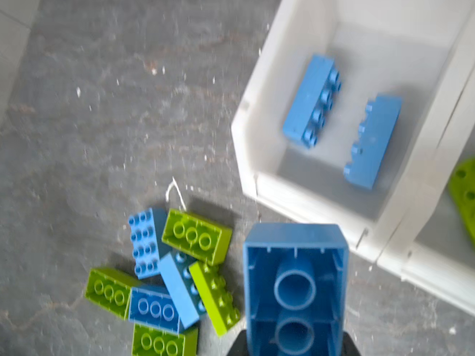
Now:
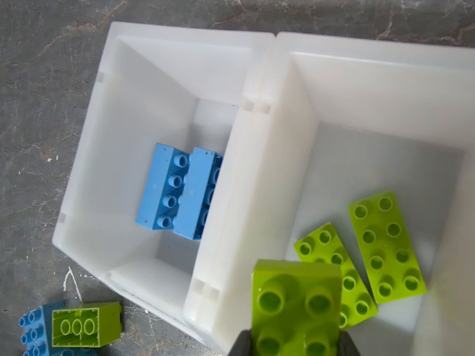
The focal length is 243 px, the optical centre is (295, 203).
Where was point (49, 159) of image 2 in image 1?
[154, 71]
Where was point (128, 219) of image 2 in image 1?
[278, 126]
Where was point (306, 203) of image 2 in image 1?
hidden
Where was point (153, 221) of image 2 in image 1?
[302, 132]
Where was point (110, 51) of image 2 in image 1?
out of view
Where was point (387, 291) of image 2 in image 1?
out of view
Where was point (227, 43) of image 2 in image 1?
out of view
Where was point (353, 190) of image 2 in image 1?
out of view
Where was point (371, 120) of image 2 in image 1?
out of view
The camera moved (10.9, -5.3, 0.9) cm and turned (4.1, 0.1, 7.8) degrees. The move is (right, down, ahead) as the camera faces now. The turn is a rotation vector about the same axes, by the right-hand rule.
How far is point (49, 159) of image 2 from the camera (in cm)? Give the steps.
Same point in image 1: (154, 71)
Lens distortion: small, but non-square pixels can throw off triangulation
Depth ~ 29.2 cm
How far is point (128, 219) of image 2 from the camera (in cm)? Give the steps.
Same point in image 1: (278, 126)
Lens distortion: small
Corrected for the turn = (278, 126) rotated by (-4.1, -0.1, -7.8) degrees = (269, 148)
Parallax in x = 269 - 128 = 141 px
Pixels from centre = 269 - 295 = -26 px
Depth = (focal length * move right - pixels from centre * move ahead) / parallax = (243 * 10.9 - (-26) * 0.9) / 141 = (2648.7 - (-23.4)) / 141 = 2672.1 / 141 = 19.0 cm
